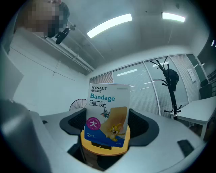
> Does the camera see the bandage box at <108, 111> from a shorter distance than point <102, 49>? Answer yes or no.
Yes.
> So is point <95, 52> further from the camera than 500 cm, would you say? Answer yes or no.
No.
